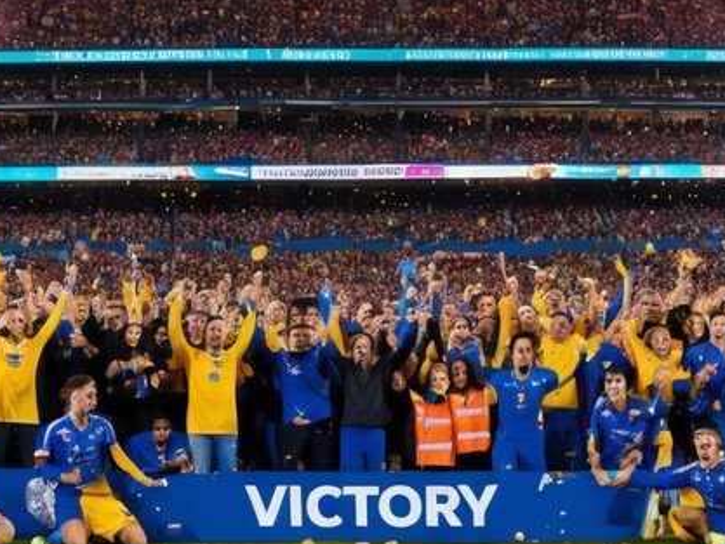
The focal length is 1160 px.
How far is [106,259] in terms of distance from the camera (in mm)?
46209

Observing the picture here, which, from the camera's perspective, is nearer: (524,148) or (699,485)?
(699,485)

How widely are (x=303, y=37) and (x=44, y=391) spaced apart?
39923 mm

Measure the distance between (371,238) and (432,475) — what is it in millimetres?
37506

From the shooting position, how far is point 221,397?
12154 mm

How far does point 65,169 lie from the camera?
4679 centimetres

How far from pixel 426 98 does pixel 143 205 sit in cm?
1326

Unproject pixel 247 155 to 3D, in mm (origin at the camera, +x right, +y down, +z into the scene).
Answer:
(-4938, -4955, 48662)

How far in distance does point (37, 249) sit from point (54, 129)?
6.37m

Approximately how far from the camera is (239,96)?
50629 mm

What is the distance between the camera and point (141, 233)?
49.1 meters

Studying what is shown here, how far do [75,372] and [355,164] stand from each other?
36.1m

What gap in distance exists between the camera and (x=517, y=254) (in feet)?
160

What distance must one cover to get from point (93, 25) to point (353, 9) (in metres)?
11.7

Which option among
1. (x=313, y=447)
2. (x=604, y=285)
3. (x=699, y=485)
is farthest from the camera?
(x=604, y=285)

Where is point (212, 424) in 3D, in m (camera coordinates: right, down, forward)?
(-1.60, 1.60, 12.17)

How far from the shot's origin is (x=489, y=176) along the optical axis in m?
48.2

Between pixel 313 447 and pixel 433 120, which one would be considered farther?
pixel 433 120

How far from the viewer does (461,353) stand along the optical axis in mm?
12543

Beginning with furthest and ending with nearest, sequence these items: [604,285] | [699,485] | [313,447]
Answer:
[604,285] → [313,447] → [699,485]

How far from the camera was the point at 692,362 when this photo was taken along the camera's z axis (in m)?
12.4

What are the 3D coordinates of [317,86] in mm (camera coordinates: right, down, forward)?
(-2137, -8432, 52097)

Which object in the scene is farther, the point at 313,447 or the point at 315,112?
the point at 315,112
